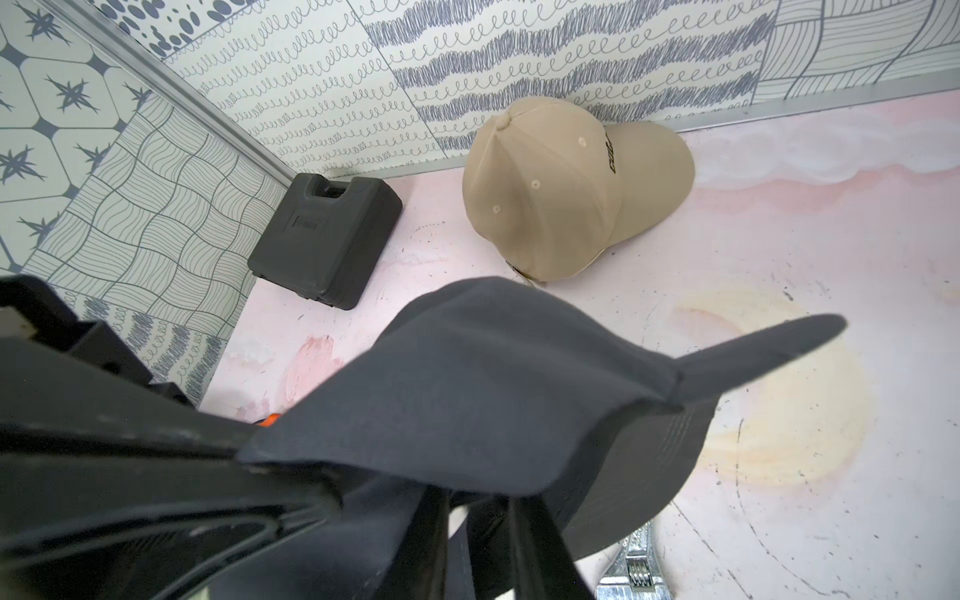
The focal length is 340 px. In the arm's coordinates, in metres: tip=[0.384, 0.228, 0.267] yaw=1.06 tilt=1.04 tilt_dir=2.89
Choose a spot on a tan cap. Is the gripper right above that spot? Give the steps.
Tan cap: at (566, 191)
Going straight down, the gripper lands at: (592, 495)
Error right in the picture ≈ 0.026 m, ignoring height (the point only appears left of the landing spot because of the viewpoint)
Error up in the picture ≈ 0.232 m
Picture right, in the arm's axes = (cos(yaw), sin(yaw)) = (cos(1.06), sin(1.06)) = (0.489, 0.872)
Picture up, in the arm's axes = (-sin(yaw), cos(yaw)) = (-0.872, 0.489)
Move = error right × picture right + error up × picture up = 0.026 × (0.489, 0.872) + 0.232 × (-0.872, 0.489) = (-0.190, 0.136) m
New position = tip + move = (0.384, 0.228) + (-0.190, 0.136) = (0.194, 0.364) m
Distance to move = √((-0.190)² + 0.136²) = 0.234 m
Lined up (within 0.02 m)? 0.234 ≥ 0.02, so no
